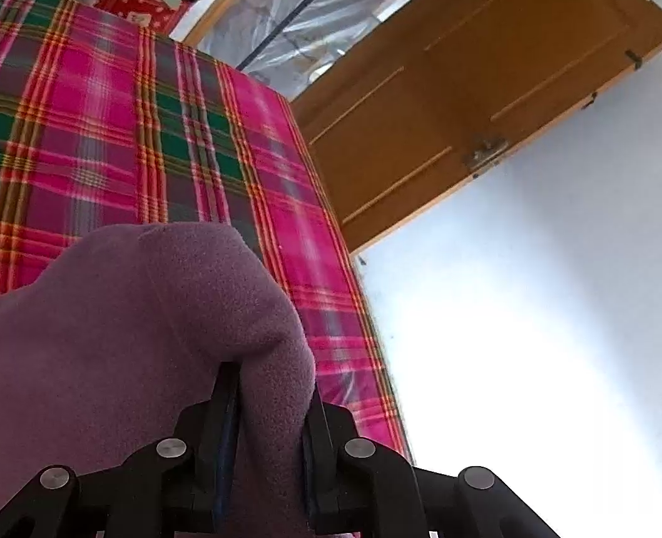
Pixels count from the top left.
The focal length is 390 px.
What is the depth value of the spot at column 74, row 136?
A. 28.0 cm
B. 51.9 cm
A
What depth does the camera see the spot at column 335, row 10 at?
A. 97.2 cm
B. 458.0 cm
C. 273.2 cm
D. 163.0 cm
D
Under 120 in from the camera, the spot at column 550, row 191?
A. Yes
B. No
A
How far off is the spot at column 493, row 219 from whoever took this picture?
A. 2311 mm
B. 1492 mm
B
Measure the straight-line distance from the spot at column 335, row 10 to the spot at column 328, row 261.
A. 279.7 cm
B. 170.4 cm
B
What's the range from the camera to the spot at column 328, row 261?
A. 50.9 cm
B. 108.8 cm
A
